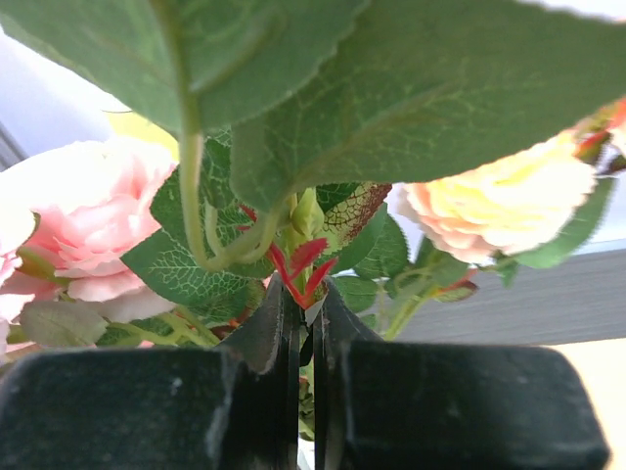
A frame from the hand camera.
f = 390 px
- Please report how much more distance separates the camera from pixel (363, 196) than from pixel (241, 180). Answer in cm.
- 3.4 centimeters
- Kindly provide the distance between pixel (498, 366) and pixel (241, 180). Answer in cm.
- 6.4 centimeters
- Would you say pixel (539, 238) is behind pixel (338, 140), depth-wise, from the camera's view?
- Yes
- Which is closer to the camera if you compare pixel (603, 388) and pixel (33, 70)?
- Pixel (33, 70)
